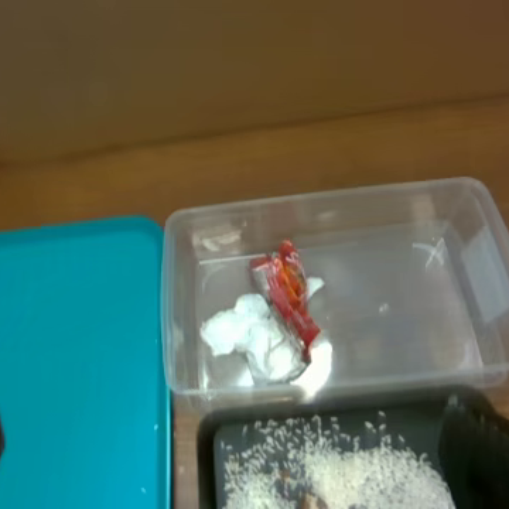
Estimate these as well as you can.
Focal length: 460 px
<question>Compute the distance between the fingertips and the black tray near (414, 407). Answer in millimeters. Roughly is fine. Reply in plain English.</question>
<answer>416 mm in a straight line.</answer>
